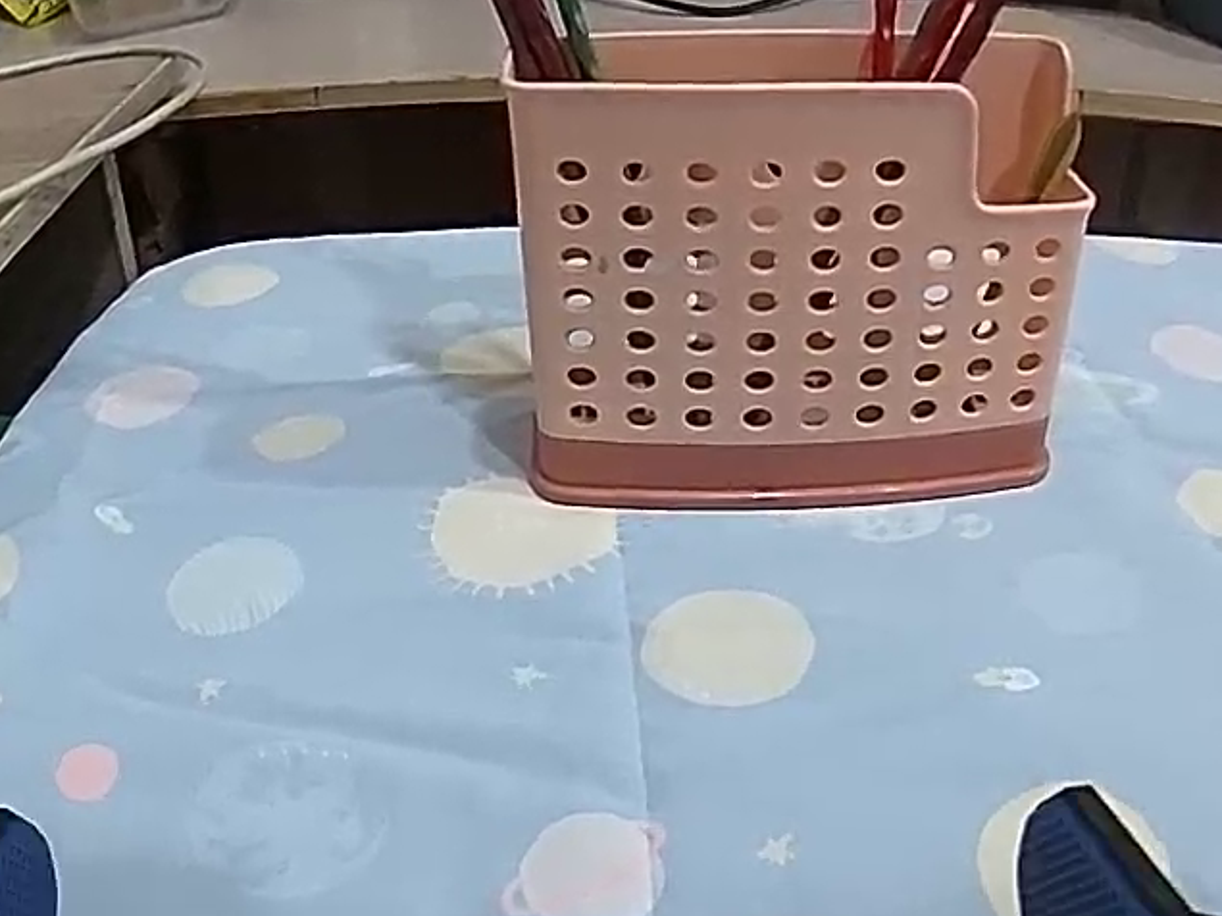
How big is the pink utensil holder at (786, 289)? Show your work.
Actual span ≈ 16.0 cm
Edges: (793, 31), (813, 502)
Span in pixels = √((813 - 793)² + (502 - 31)²) = 471 px
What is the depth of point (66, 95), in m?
0.63
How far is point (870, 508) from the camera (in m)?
0.39
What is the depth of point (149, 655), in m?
0.35
